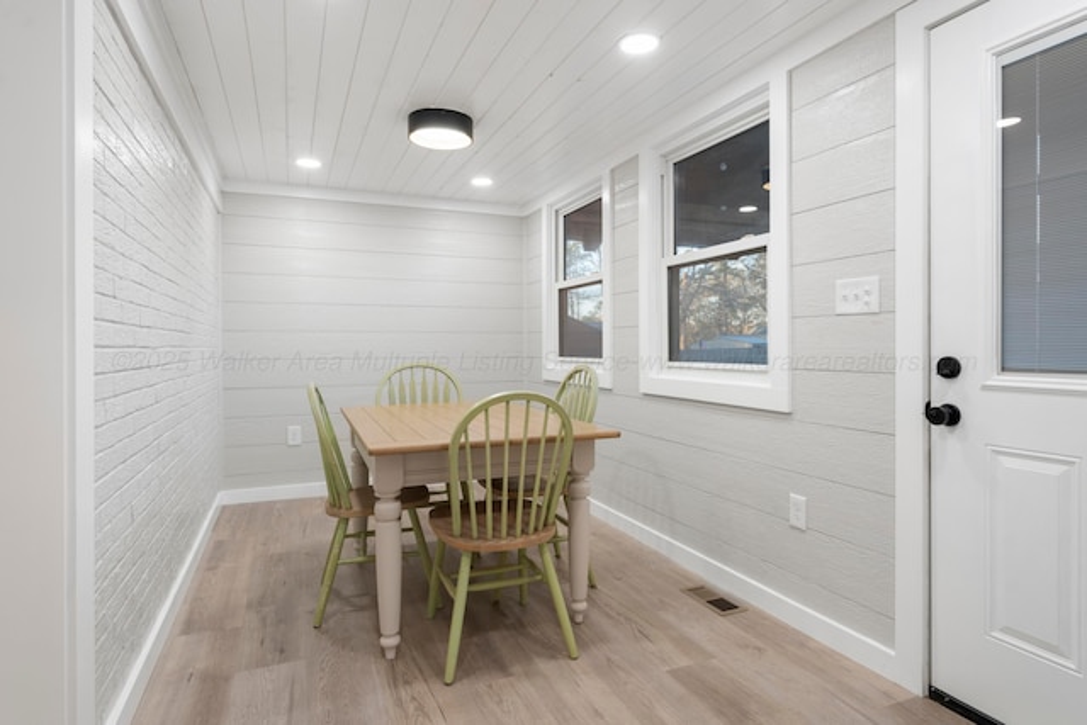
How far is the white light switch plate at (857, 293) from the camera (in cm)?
194.5
